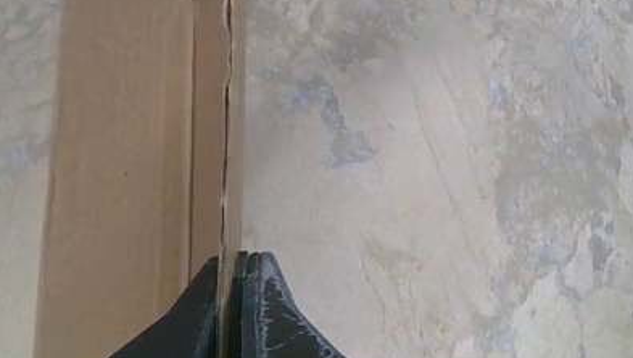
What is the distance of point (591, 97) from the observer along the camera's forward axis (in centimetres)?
46.4

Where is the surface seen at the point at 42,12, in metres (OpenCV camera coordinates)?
(-0.139, -0.084, 0.340)

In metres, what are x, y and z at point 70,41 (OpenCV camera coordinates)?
(-0.092, -0.051, 0.251)

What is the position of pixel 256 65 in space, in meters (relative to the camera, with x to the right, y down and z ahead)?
(-0.033, -0.062, 0.377)

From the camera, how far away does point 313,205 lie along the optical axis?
1.206 ft

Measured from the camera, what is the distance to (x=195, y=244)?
0.24 meters

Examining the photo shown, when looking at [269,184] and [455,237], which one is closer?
[269,184]

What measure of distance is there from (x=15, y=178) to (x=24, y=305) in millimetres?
58

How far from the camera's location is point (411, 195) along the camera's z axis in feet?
1.28

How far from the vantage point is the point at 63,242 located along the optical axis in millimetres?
234

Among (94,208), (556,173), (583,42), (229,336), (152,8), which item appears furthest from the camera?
(583,42)

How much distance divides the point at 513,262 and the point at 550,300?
31 millimetres

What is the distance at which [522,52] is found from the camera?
452mm

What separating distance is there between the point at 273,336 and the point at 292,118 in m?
0.28

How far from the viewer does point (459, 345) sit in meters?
0.38

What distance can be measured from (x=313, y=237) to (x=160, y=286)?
136 mm

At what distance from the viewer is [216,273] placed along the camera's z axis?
13.4 cm

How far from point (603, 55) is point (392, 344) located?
25.8cm

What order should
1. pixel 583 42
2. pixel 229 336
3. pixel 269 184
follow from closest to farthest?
pixel 229 336 < pixel 269 184 < pixel 583 42

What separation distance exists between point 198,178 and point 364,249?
0.478ft

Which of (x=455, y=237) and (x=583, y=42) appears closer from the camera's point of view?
(x=455, y=237)

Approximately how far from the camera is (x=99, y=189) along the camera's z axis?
240 millimetres

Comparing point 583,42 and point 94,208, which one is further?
point 583,42
